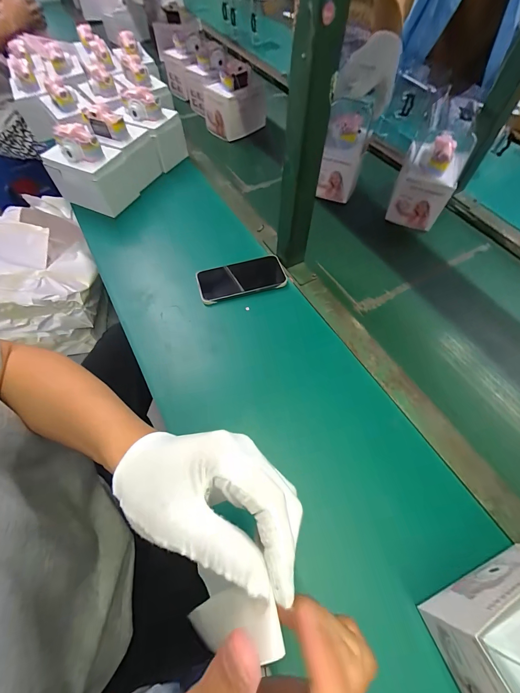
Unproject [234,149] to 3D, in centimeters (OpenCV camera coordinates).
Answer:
(-7.6, -58.0, 87.5)

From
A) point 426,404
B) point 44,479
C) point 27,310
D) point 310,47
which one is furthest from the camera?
point 27,310

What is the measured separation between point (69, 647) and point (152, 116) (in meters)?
0.910

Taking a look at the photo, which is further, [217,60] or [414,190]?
[217,60]

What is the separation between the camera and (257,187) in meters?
0.738

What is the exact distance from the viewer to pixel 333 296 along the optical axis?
0.543 metres

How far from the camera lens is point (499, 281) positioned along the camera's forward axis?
24.49 inches

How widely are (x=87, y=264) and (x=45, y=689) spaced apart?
127.6cm

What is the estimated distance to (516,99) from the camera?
0.546m

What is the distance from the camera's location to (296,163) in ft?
1.350

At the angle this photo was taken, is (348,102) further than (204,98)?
No

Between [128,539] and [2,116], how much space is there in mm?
1613

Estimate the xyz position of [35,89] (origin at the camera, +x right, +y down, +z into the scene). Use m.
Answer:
(-0.565, -0.646, 0.750)

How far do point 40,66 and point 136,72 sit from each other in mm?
391

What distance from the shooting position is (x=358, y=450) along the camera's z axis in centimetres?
52.7

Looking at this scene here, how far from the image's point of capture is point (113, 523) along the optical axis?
412 mm

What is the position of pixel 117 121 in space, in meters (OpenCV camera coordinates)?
(-0.295, -0.467, 0.618)

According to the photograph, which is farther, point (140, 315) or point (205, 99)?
point (205, 99)

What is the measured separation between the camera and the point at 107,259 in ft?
1.978

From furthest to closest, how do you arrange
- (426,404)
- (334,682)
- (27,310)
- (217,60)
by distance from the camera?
(27,310) > (217,60) > (426,404) > (334,682)

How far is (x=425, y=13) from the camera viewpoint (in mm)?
783

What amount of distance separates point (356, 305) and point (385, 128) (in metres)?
0.635

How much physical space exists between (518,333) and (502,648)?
44.0 centimetres
